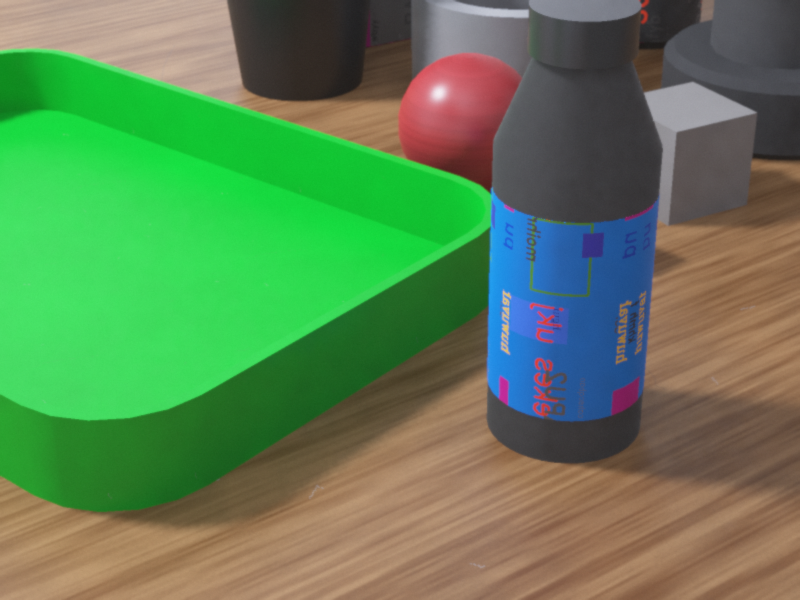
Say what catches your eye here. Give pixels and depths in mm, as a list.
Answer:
- ball [457,114]: 577 mm

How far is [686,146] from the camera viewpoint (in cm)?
57.3

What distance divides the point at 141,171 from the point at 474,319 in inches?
7.15

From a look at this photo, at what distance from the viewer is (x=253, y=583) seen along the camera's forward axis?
39.8cm

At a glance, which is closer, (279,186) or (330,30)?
(279,186)

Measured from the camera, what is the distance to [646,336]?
0.442m

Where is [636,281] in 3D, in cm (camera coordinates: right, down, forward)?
(6.7, -0.5, 42.4)

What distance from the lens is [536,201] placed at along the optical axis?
0.409m

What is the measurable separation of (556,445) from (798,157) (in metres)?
0.253

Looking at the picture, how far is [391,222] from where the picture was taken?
1.901ft

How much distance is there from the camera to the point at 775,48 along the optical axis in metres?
0.636

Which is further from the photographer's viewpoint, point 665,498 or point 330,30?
point 330,30

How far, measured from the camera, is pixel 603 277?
16.40 inches

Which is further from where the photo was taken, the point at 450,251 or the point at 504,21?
the point at 504,21

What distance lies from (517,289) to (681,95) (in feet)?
0.683

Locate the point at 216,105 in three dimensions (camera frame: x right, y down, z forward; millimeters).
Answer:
(-76, -80, 620)

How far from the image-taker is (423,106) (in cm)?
58.4

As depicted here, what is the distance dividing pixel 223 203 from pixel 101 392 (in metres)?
0.143
